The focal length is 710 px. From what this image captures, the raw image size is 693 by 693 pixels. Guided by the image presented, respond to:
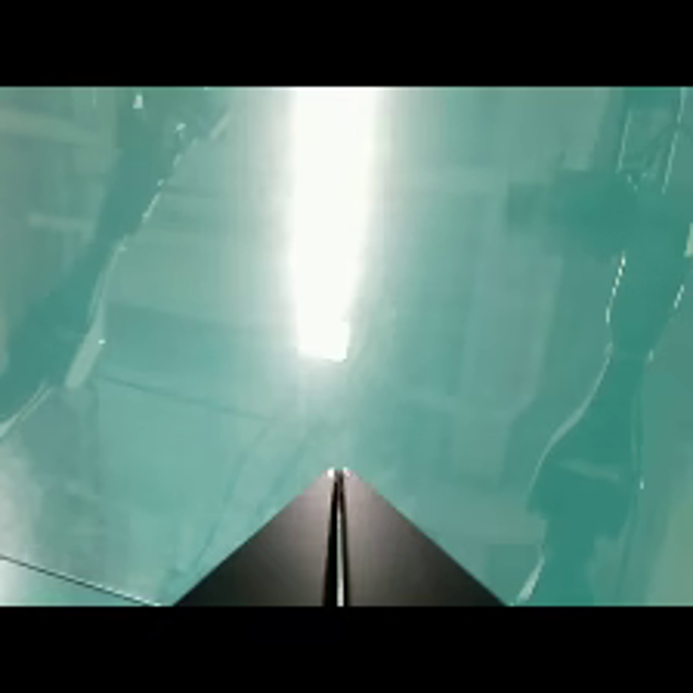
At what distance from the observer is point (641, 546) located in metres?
0.332

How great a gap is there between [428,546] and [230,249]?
0.254 metres

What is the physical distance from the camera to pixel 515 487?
345mm

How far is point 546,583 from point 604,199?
0.622 ft

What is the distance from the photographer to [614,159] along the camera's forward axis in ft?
0.908

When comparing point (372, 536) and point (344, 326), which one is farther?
point (344, 326)

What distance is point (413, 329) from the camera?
0.333 metres

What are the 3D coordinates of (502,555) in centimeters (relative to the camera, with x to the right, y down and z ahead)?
(10.3, 8.7, 36.2)

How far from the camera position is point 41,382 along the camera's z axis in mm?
432

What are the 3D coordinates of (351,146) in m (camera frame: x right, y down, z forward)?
(0.022, -0.105, 0.311)

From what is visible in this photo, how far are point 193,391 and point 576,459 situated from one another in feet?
0.659

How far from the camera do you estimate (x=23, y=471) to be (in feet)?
1.534

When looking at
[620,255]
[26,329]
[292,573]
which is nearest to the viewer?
[292,573]

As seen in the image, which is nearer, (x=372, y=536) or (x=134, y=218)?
(x=372, y=536)

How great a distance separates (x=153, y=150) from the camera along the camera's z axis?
34.7 centimetres

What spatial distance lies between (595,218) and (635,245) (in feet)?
0.064

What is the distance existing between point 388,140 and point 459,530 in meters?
0.195

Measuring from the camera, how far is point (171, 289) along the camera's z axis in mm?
373

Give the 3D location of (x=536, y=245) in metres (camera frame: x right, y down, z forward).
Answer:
(0.099, -0.059, 0.299)

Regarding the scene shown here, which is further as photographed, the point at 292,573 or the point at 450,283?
the point at 450,283

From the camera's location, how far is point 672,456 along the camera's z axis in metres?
0.313

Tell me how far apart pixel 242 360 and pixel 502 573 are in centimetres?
17.4

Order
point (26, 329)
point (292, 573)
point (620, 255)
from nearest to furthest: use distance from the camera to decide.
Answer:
point (292, 573)
point (620, 255)
point (26, 329)
